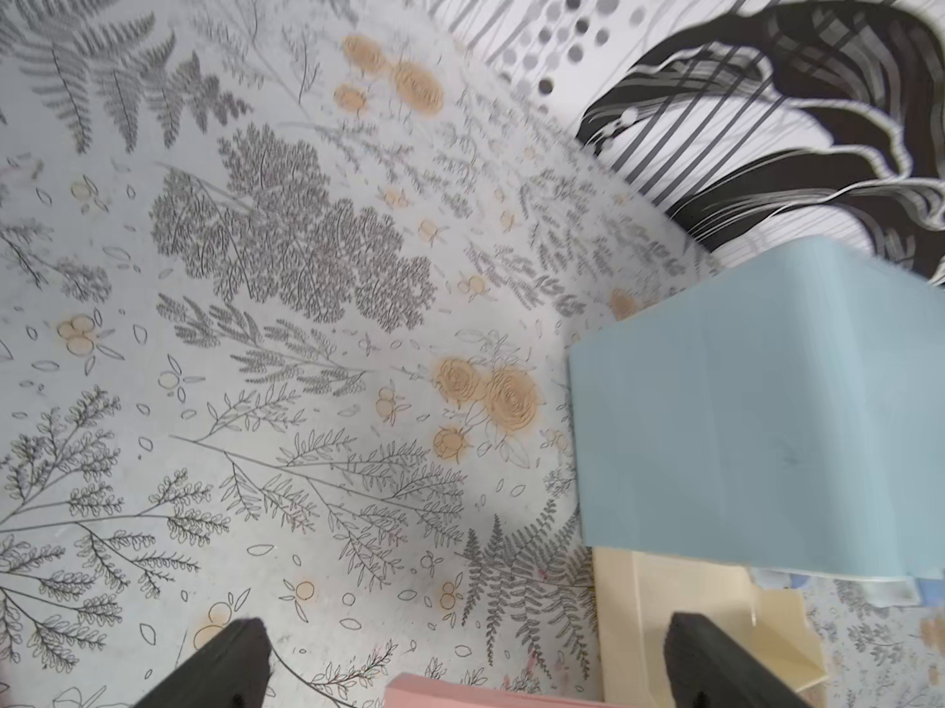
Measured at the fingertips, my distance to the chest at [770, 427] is 17 centimetres.
